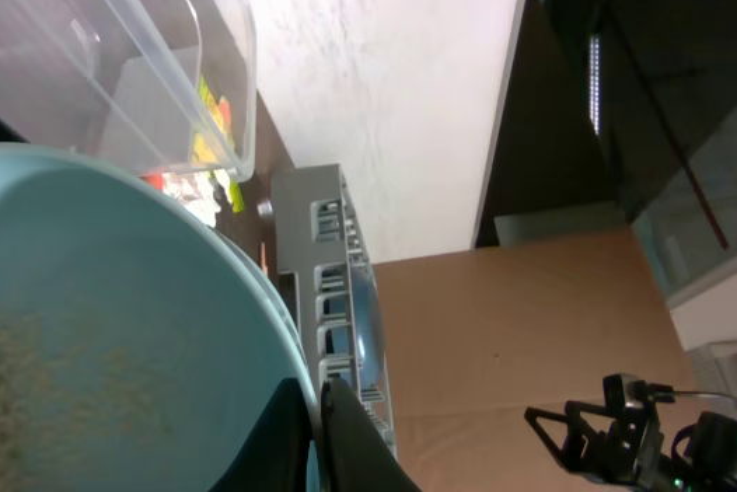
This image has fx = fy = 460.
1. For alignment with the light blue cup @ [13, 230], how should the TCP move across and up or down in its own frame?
Left: 78 mm, then up: 22 mm
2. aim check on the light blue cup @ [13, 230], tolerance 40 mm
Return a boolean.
False
